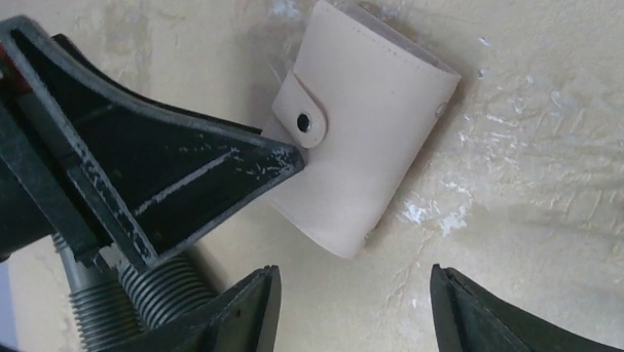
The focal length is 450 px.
> What's the camera depth reading for the point at [278, 60]? Roughly is fine.
26 centimeters.
> Need the farther of the point at [497, 245] and the point at [563, 85] from the camera.
The point at [497, 245].
> hey which is further back, the point at [479, 113] or the point at [290, 229]
The point at [290, 229].
> is the point at [408, 55] closer than 40 centimeters to the camera
Reply YES or NO.
YES.
> What's the distance from my viewpoint to the point at [22, 76]? Roughly is fine.
17 centimeters.
> Based on this photo, what's the distance between the point at [290, 229] and the point at [563, 85]? Roughly is fine.
17 centimeters.
> How far is it from the point at [278, 60] over to the point at [408, 55]? Roughly is fine.
10 centimeters.
